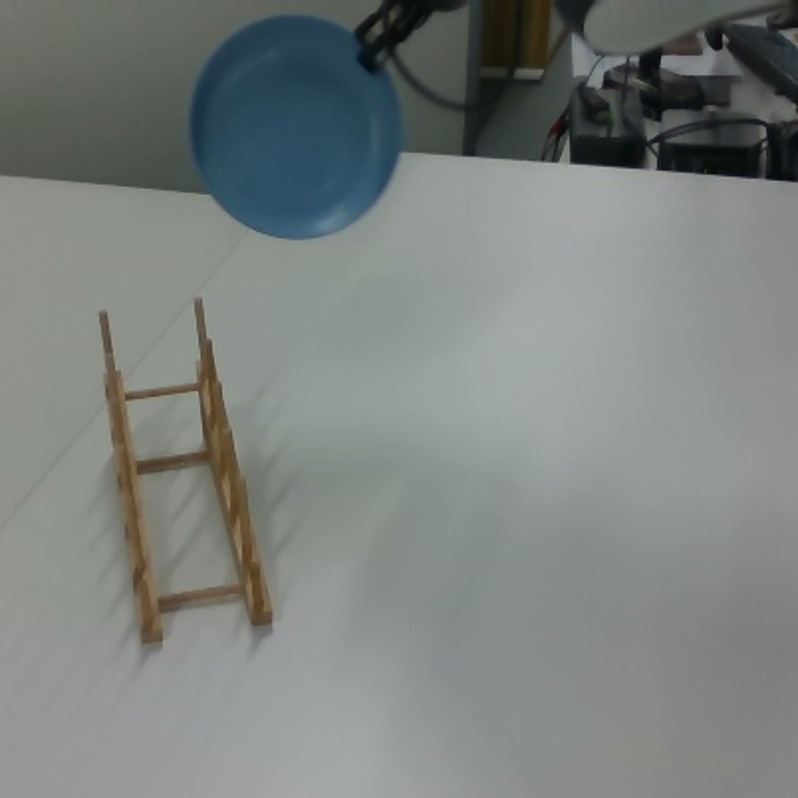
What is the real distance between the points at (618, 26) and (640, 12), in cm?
1.7
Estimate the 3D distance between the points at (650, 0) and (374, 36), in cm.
25.8
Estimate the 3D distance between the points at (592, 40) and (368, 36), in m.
0.217
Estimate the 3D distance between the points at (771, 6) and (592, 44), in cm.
11.7
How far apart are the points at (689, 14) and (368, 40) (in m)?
0.275
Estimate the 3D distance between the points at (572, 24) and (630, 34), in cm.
4.1
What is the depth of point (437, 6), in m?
0.970
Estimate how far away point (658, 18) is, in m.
0.817
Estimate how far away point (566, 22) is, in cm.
85.8
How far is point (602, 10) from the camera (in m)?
0.819
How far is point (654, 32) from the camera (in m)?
0.828
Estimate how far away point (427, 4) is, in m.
0.970
